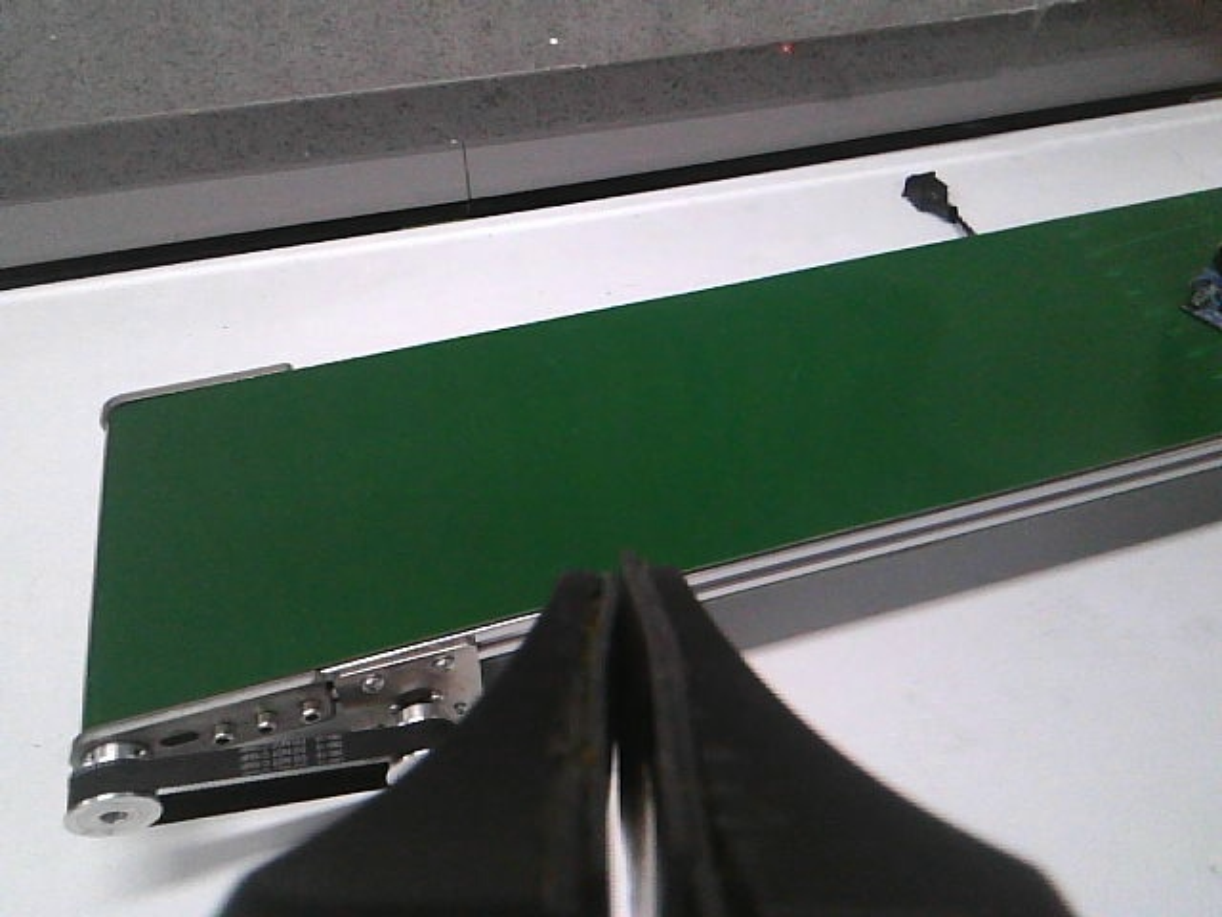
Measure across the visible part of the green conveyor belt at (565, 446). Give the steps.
Real span ~ 48.3 cm
Endpoints: (99, 567), (1184, 288)
Span in pixels = sqrt((1184 - 99)**2 + (567 - 288)**2) = 1120 px
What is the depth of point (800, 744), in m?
0.077
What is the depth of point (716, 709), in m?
0.082
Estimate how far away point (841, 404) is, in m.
0.399
